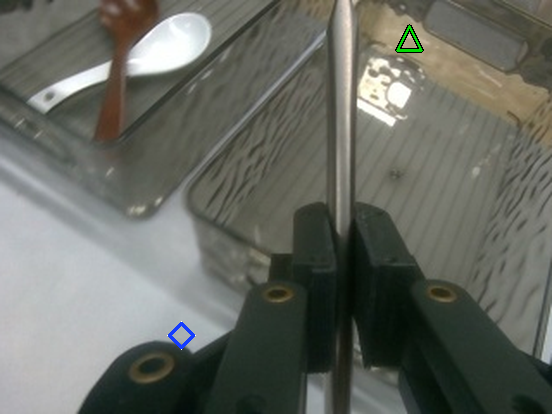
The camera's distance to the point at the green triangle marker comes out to 314mm.
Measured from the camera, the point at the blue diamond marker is 202mm away.
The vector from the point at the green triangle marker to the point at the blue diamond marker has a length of 292mm.
